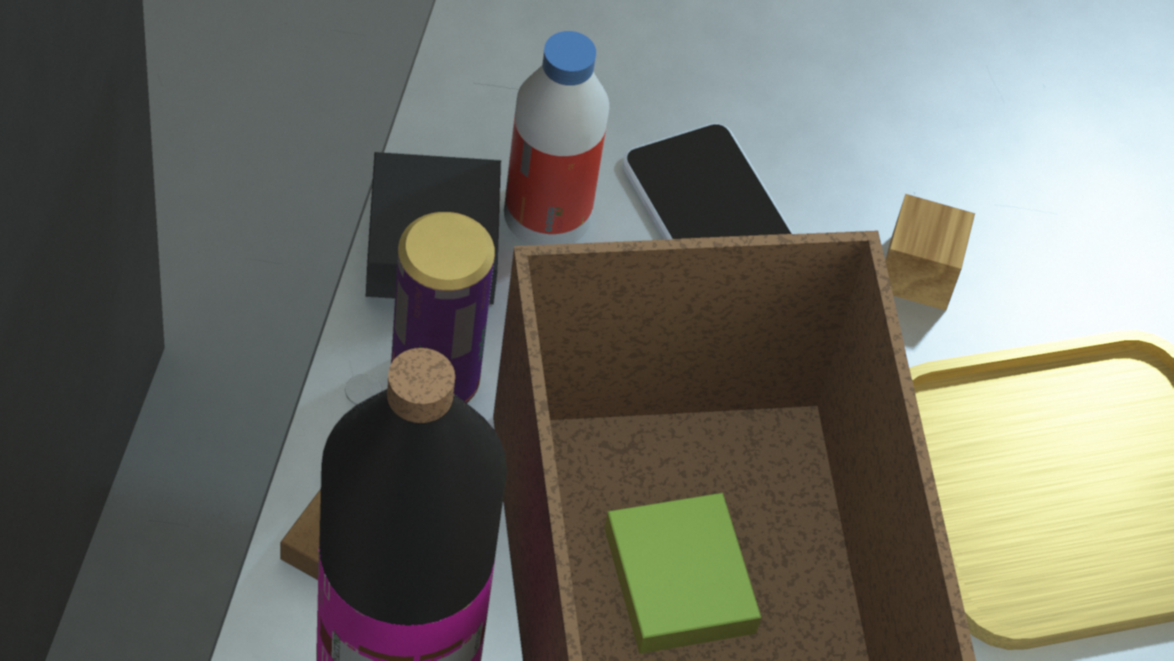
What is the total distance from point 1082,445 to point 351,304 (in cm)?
44.4

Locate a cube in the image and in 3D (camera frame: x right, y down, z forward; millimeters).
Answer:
(927, 251), at (205, -48, 1595)

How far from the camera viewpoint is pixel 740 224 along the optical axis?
1.64 m

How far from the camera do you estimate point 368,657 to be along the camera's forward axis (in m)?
1.33

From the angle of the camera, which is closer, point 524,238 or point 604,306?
point 604,306

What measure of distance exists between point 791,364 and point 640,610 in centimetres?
17.6

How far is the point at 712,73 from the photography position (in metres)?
1.72

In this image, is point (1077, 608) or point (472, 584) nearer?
point (472, 584)

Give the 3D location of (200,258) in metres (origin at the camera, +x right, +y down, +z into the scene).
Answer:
(-0.375, -0.070, 2.570)

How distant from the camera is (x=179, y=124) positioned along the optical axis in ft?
8.72

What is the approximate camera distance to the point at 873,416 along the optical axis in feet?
4.74

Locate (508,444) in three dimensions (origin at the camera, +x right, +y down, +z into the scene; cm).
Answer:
(-4.4, 6.4, 148.0)

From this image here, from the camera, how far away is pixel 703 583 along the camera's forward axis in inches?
58.09

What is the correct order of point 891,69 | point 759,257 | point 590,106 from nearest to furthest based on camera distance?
1. point 759,257
2. point 590,106
3. point 891,69

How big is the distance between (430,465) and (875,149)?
1.881ft

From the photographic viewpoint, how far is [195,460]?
244.1 cm

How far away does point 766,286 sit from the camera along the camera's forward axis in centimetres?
146.2

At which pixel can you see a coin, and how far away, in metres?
[361,387], 1.552 metres

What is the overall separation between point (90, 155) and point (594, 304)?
2.371ft
